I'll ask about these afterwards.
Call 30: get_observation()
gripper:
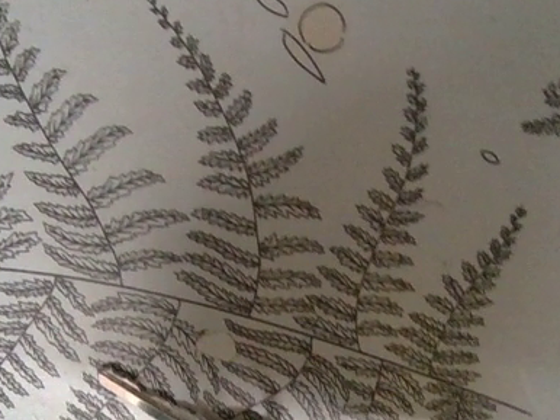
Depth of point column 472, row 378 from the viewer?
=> 10.2 centimeters
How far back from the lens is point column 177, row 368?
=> 10.6 centimeters
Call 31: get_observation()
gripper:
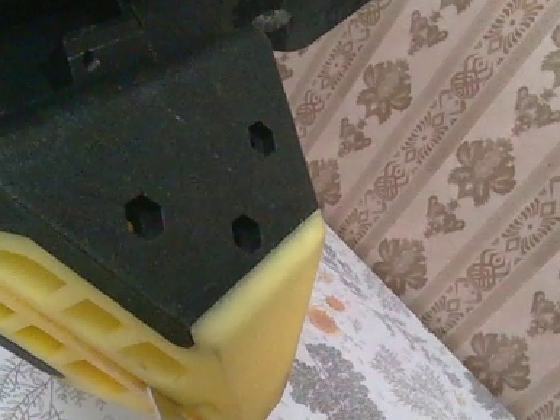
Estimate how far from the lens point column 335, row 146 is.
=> 69.1 centimeters
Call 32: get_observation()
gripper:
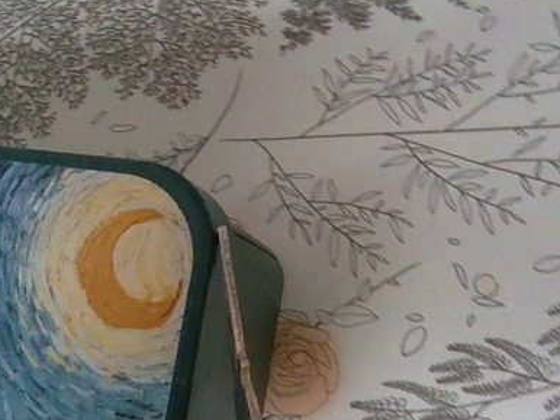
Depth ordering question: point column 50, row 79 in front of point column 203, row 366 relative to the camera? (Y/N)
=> N
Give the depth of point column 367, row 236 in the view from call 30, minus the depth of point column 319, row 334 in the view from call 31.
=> -40.0 centimeters
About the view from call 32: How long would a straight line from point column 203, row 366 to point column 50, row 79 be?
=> 13.9 centimeters
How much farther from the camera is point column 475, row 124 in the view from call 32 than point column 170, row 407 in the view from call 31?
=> 6.7 centimeters
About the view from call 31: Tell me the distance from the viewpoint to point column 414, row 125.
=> 63.2 centimeters
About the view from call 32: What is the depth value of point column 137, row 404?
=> 8.5 centimeters
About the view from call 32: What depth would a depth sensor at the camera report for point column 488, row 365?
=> 14.7 centimeters
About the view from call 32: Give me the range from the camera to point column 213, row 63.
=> 17.9 centimeters
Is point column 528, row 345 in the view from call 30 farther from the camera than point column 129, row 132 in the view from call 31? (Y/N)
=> Y
